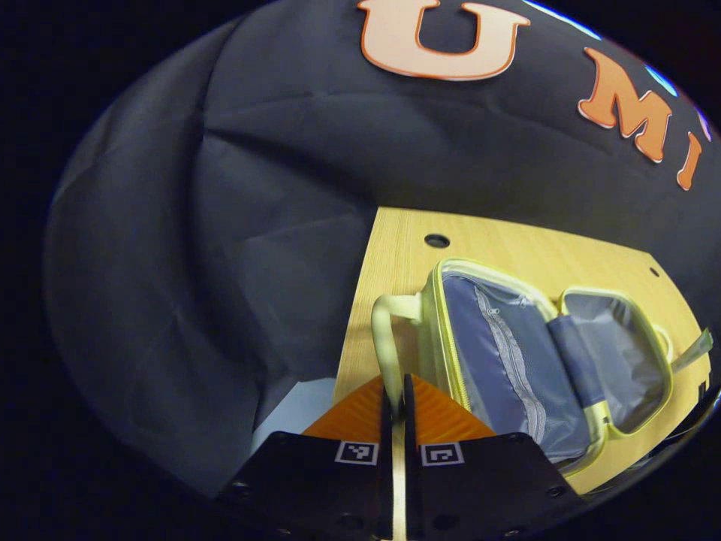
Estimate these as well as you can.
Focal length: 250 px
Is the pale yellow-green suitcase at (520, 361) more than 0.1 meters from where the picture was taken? yes
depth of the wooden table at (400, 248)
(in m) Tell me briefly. Estimated at 0.490 meters.
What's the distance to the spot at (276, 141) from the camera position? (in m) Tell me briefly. Close to 0.447 meters.
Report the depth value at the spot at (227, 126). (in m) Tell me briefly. The camera is 0.394 meters from the spot at (227, 126).
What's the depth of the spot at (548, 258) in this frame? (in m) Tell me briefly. Roughly 0.469 meters.
